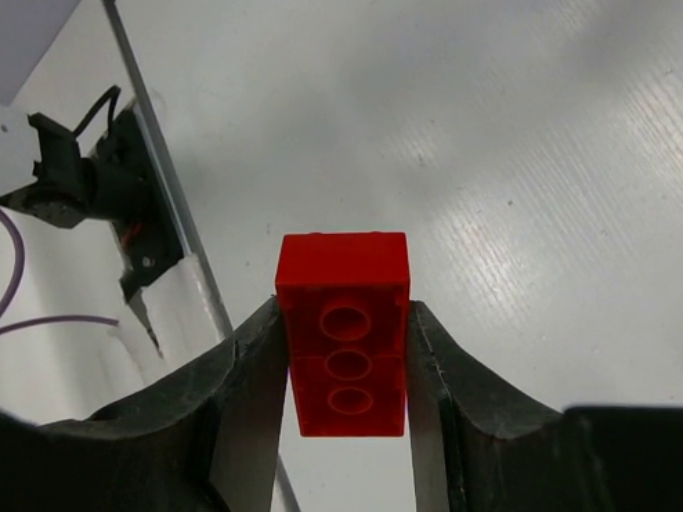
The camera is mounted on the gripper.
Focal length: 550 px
Farther one, the spot at pixel (414, 323) or the spot at pixel (64, 294)? Tell me briefly. Answer: That would be the spot at pixel (64, 294).
At what distance from the camera does the spot at pixel (172, 190) appear? Tell me briefly. Answer: It's about 23 in away.
Which is the more faraway one, the spot at pixel (111, 38) or the spot at pixel (487, 237)? Tell me briefly. Answer: The spot at pixel (111, 38), by depth.
nearer the camera? the spot at pixel (494, 269) or the spot at pixel (304, 482)
Tell me briefly. Answer: Looks like the spot at pixel (494, 269).
How far do you reckon the spot at pixel (64, 294) is from the spot at pixel (111, 38)? Tell me briefly. Answer: Just about 13 in.
How far are the spot at pixel (172, 190) and the spot at pixel (414, 323) from each other? Tell me briefly. Answer: I'd say 20 in.
